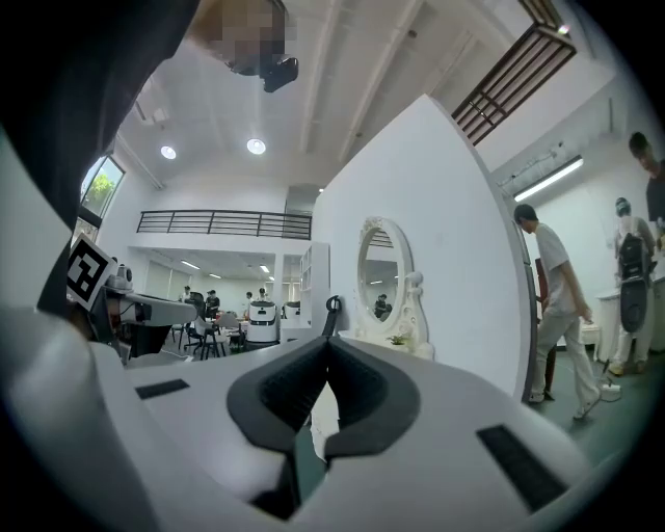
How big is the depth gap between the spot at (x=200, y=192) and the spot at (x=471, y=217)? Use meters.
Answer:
That's about 3.74m.
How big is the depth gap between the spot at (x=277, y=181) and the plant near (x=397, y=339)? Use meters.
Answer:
That's about 4.54m.
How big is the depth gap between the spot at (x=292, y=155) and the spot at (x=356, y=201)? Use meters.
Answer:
That's about 3.80m.
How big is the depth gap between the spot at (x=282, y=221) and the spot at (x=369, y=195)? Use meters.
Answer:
That's about 3.41m.
